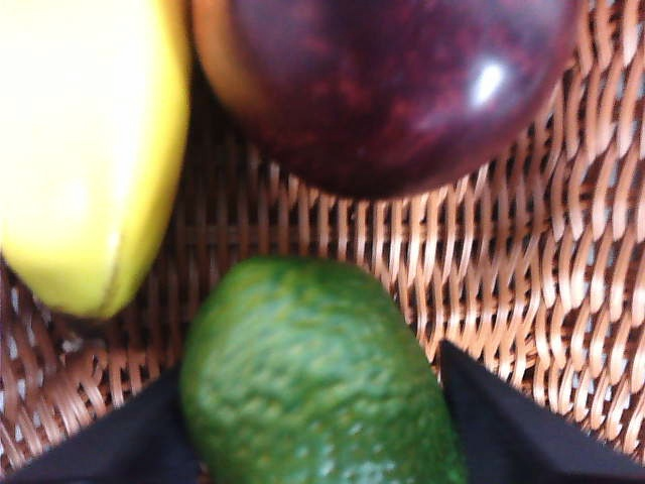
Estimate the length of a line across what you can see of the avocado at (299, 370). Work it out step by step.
True size ≈ 5.0 cm
Edge pixels: (181, 370), (431, 370)
Size in pixels = 431 - 181 = 250 px
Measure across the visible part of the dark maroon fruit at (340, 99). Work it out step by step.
True size ≈ 6.1 cm
Edge pixels: (219, 99), (547, 99)
Size in pixels = 547 - 219 = 328 px
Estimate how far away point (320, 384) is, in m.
0.08
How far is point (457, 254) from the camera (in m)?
0.14
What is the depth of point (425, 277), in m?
0.14
